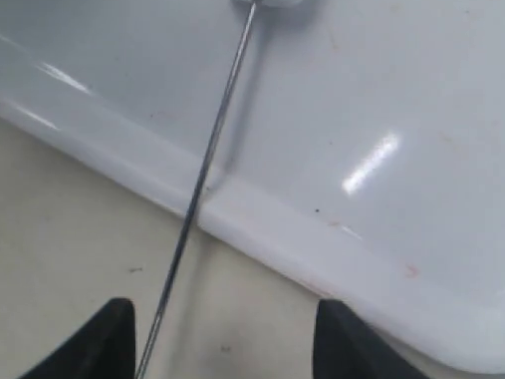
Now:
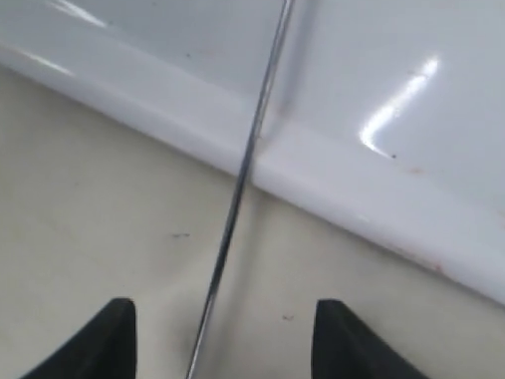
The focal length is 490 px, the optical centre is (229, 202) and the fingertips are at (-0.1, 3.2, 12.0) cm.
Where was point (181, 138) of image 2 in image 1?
[140, 184]
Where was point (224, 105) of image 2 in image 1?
[178, 159]
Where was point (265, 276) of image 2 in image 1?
[206, 310]
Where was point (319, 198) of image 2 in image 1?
[253, 242]
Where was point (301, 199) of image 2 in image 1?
[239, 242]
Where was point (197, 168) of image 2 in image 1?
[152, 212]
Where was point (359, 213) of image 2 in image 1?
[286, 257]
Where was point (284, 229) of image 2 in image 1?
[223, 270]
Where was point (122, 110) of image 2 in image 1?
[92, 158]
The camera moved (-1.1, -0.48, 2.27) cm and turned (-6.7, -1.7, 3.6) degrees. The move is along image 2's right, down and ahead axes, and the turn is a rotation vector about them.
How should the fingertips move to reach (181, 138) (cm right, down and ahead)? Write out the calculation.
Same point in image 1: (140, 184)
Lens distortion: small
Without the rotation = (140, 184) rotated by (6.7, 1.7, -3.6) degrees = (151, 132)
Shift in x = 151 - 181 = -30 px
Pixels from centre = 151 - 229 = -78 px
Depth = (focal length · move right - pixels from centre · move ahead) / shift = (490 · (-1.1) - (-78) · 2.27) / (-30) = (-539 - (-177.06)) / (-30) = -361.94 / (-30) = 12.1 cm
Right of the camera = (x - centre x) · depth / focal length = (181 - 229) · 12.1 / 490 = -1.2 cm
Down from the camera = (y - centre y) · depth / focal length = (138 - 202) · 12.1 / 490 = -1.6 cm
Offset = (right, down, depth) - fingertips = (-1.2, -1.6, 12.1) - (-0.1, 3.2, 12.0) = (-1.1, -4.8, 0.1) cm
Between the fingers? no
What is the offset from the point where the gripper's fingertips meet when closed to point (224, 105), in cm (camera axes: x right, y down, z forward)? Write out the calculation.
Same point in image 1: (178, 159)
Lens distortion: small
Without the rotation = (178, 159) rotated by (6.7, 1.7, -3.6) degrees = (187, 104)
Shift in x = 187 - 224 = -37 px
Pixels from centre = 187 - 229 = -42 px
Depth = (focal length · move right - pixels from centre · move ahead) / shift = (490 · (-1.1) - (-42) · 2.27) / (-37) = (-539 - (-95.34)) / (-37) = -443.66 / (-37) = 12.0 cm
Right of the camera = (x - centre x) · depth / focal length = (224 - 229) · 12.0 / 490 = -0.1 cm
Down from the camera = (y - centre y) · depth / focal length = (105 - 202) · 12.0 / 490 = -2.4 cm
Offset = (right, down, depth) - fingertips = (-0.1, -2.4, 12.0) - (-0.1, 3.2, 12.0) = (0.0, -5.6, 0.0) cm
Between the fingers? no
